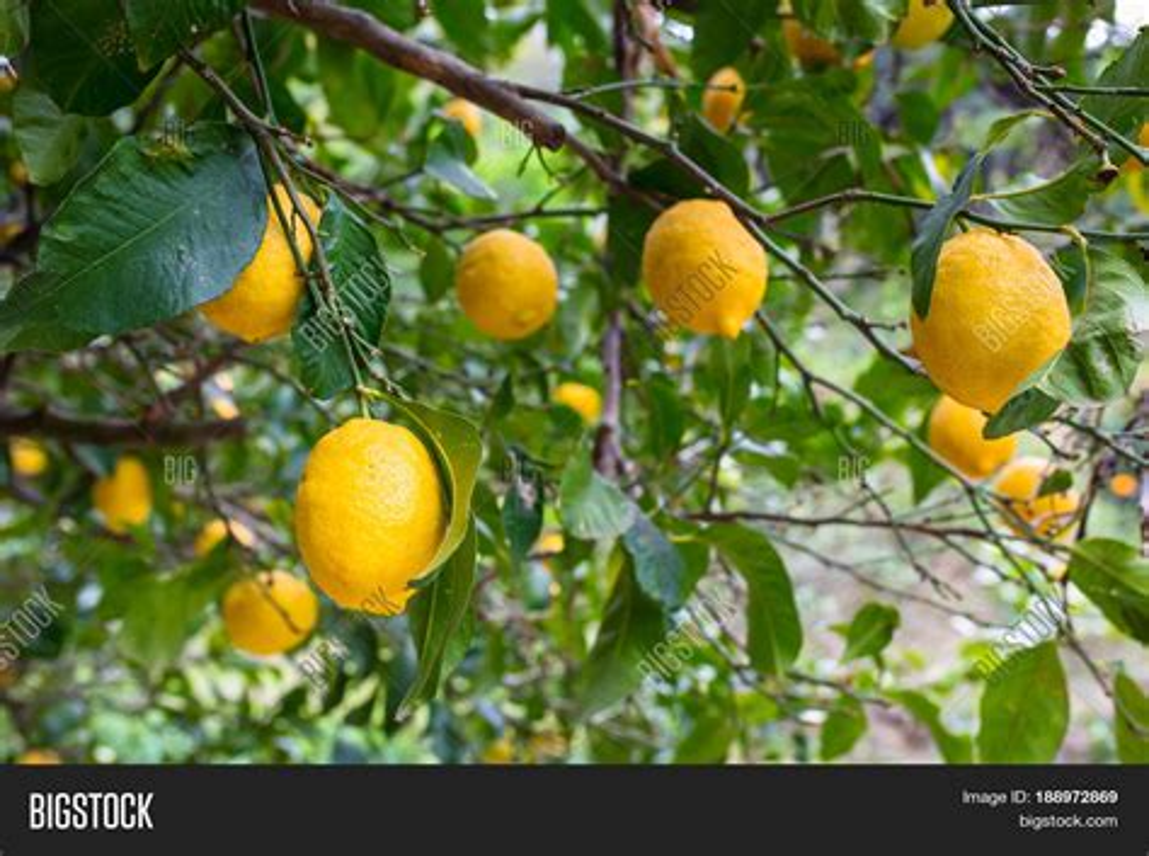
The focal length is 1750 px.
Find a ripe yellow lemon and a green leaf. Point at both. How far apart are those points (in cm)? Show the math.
Ripe yellow lemon: at (369, 515), depth ≈ 73.1 cm
Green leaf: at (352, 301), depth ≈ 81.2 cm
Gap across the image ≈ 9.6 cm
Depth gap = 81.2 - 73.1 = 8.1 cm
Total distance = √(gap across the image² + depth gap²) = √(9.6² + 8.1²) = 12.6 cm
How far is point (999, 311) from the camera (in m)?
0.765
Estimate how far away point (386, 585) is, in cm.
74.8
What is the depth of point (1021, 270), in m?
0.773
